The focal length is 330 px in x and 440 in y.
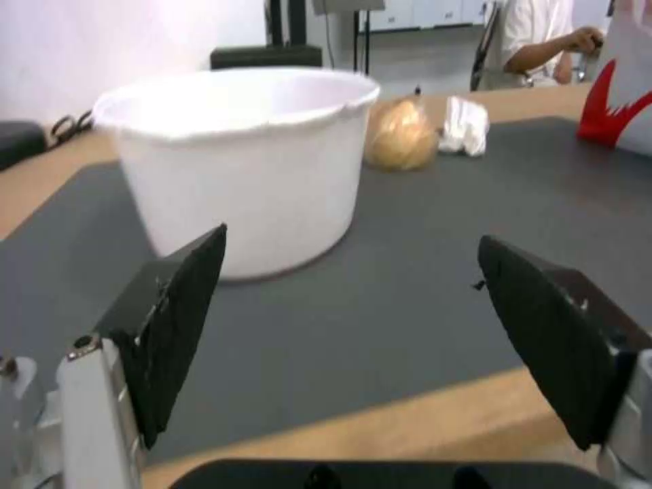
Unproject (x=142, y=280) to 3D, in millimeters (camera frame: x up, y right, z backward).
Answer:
(-7, -51, -93)

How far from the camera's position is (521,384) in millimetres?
174

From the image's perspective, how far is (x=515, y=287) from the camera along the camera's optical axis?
0.327ft

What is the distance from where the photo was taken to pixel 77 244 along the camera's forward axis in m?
0.28

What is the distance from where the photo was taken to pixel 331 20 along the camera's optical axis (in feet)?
8.82

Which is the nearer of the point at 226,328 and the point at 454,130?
the point at 226,328

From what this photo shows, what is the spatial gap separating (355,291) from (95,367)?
179 mm

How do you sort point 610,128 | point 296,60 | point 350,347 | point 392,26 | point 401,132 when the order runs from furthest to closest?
point 392,26
point 296,60
point 610,128
point 401,132
point 350,347

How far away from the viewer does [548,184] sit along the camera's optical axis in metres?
0.36

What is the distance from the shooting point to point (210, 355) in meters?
0.19

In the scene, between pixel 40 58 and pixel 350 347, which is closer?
pixel 350 347

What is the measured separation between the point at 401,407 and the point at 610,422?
0.10 m

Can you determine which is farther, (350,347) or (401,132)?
(401,132)

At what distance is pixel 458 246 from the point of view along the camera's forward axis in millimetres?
275

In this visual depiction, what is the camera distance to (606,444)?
0.241 ft

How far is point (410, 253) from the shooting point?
0.27 metres

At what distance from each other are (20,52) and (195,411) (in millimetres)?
724

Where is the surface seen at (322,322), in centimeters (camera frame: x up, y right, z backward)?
(-3.7, -0.2, -21.1)

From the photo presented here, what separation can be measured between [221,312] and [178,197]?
62mm

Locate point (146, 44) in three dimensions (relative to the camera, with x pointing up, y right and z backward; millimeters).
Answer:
(292, -345, -632)

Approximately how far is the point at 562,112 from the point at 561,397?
714mm

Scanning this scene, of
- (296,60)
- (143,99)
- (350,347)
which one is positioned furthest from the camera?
(296,60)

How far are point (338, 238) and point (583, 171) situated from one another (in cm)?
32.9
